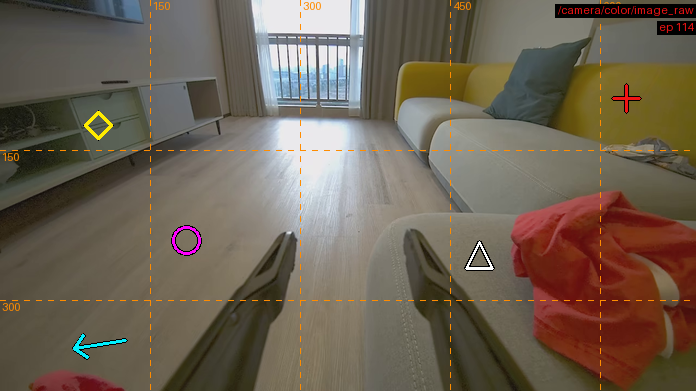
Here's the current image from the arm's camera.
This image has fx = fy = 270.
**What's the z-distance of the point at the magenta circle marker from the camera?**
3.3ft.

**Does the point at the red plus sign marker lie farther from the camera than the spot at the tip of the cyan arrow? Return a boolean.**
True

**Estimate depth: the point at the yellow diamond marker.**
4.1ft.

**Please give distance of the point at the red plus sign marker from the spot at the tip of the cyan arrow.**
6.2ft.

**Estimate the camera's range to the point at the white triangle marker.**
1.2ft.

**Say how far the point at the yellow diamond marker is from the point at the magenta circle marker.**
2.7ft.

